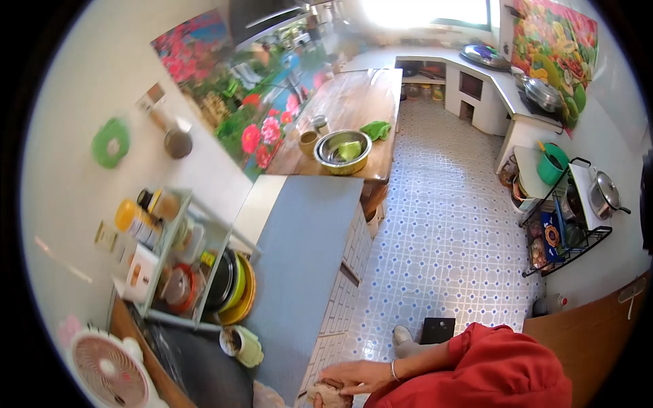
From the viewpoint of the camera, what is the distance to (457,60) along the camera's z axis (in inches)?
65.17

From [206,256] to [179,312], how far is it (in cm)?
24.1

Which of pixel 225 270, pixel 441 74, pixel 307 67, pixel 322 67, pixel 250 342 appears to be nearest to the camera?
pixel 250 342

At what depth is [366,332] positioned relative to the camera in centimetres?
119.9

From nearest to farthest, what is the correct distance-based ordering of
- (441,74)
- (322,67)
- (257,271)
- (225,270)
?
(225,270) < (257,271) < (322,67) < (441,74)

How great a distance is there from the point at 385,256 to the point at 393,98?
1145mm

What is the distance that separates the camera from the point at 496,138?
1909 millimetres

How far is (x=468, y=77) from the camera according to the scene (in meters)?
1.622

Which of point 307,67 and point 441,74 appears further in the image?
point 441,74

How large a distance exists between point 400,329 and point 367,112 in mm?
1464

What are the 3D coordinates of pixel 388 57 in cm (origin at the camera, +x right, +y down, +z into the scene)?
(54.0, -160.9, 183.7)

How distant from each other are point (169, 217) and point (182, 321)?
358mm

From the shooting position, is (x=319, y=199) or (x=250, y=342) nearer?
(x=250, y=342)

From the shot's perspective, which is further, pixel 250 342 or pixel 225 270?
pixel 225 270

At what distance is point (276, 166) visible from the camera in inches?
46.72

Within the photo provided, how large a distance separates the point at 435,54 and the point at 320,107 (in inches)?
64.49

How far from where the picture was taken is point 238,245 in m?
0.862

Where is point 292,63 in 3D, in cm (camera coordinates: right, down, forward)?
(-34.1, -101.9, 124.1)

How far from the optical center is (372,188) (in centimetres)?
125.3

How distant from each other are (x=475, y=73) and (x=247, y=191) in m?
2.318

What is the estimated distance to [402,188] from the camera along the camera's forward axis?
1747 mm

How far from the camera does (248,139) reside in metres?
1.005

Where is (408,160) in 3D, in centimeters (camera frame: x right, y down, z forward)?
(66.5, -41.8, 191.3)
